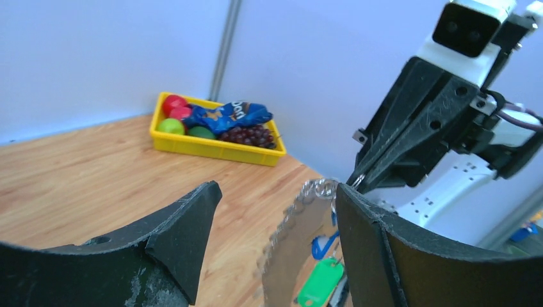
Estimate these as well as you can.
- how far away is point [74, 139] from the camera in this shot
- 0.655 m
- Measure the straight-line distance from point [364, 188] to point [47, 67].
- 0.709 m
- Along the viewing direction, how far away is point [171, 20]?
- 0.773 m
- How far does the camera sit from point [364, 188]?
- 0.203 m
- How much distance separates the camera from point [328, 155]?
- 0.937 m
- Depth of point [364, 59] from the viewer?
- 0.786 m
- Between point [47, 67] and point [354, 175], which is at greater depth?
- Point [47, 67]
